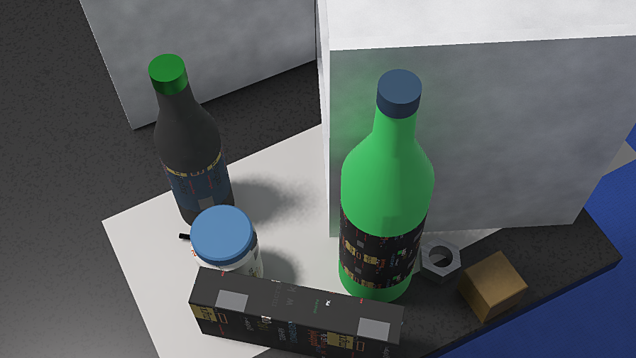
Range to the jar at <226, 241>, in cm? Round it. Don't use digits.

Sixty-five centimetres

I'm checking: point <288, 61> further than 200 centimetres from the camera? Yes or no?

No

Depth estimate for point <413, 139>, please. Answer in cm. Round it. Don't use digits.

Fifty-three centimetres

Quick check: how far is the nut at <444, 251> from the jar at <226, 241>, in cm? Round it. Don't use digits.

Twenty-three centimetres

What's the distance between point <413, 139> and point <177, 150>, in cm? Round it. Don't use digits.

Twenty-three centimetres

